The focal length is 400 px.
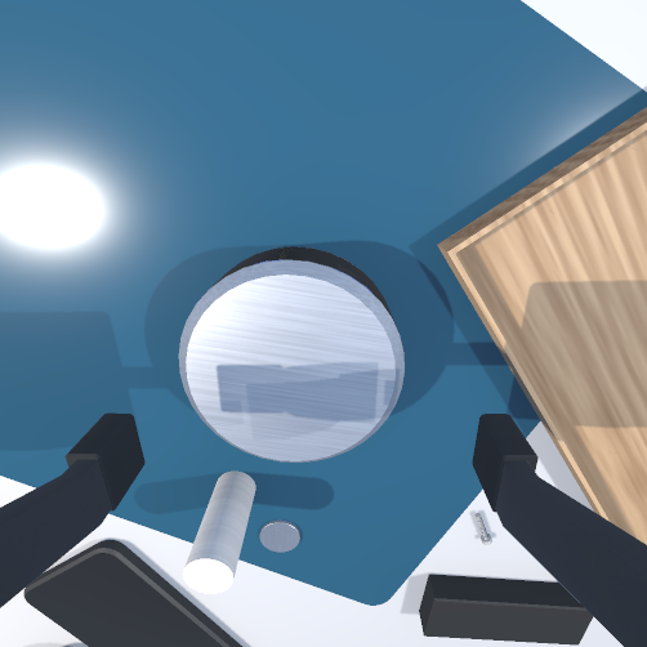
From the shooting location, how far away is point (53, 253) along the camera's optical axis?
6.68 inches

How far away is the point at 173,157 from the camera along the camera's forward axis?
156 millimetres

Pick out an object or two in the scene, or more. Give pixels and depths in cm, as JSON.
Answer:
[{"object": "block", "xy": [502, 610], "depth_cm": 21.7}, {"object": "can", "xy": [293, 356], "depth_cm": 14.5}, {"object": "cylinder", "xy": [221, 535], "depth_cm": 17.0}, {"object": "bolt", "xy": [485, 535], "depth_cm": 21.4}, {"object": "coin", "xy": [280, 536], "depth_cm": 21.9}, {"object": "phone", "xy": [143, 624], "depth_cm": 23.8}]

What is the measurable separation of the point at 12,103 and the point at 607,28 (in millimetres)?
212

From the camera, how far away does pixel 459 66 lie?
5.61 inches

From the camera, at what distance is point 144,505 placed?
0.709 ft

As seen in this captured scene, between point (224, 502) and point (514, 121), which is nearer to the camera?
point (514, 121)

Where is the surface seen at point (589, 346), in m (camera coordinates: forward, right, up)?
(0.175, 0.119, -0.011)

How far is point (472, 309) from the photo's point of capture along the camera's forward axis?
0.569ft

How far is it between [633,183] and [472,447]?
0.13 m

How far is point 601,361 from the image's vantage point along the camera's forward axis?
0.18 metres

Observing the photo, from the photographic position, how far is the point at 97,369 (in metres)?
0.19

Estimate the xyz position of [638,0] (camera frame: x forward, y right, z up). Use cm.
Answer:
(13.5, 10.6, 10.9)

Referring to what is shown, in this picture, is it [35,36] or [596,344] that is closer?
[35,36]

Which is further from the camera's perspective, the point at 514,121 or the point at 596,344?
the point at 596,344

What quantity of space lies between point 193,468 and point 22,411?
0.09m

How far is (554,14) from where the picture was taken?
137 mm

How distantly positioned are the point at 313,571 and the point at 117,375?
0.16 meters
